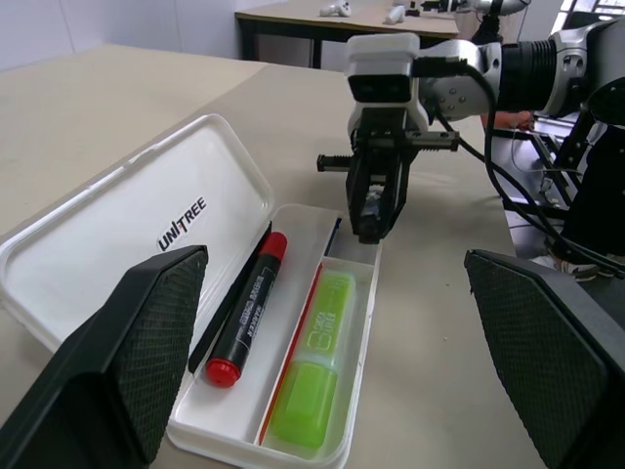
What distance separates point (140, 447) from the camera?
0.210 ft

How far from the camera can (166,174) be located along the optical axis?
21.8 centimetres

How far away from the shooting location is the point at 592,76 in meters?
0.288

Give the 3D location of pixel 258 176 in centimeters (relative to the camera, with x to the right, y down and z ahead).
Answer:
(-4.0, -4.6, 28.6)

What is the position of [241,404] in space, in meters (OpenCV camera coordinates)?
(-0.035, 0.082, 0.189)

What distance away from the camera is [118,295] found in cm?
6.9

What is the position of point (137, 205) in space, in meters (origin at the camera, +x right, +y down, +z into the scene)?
(-0.091, -0.017, 0.199)

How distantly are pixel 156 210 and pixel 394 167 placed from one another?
0.531 ft

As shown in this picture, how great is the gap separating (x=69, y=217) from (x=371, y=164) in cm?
19.3

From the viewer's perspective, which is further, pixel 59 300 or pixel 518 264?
pixel 59 300

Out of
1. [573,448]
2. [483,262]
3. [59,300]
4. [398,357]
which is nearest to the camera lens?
[573,448]

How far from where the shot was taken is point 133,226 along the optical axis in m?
0.195

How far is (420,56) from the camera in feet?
0.877

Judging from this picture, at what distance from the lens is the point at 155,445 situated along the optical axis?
0.070 meters

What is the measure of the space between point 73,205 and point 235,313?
9.8cm

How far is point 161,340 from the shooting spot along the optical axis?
7.2 cm

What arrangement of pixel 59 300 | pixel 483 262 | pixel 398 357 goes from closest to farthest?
pixel 483 262 → pixel 59 300 → pixel 398 357

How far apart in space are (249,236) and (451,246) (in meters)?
0.160

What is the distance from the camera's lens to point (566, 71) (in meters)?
0.295

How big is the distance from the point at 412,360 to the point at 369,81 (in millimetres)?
190

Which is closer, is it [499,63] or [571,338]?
[571,338]

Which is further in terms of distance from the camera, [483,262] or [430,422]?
[430,422]

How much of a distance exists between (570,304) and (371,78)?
0.237 metres
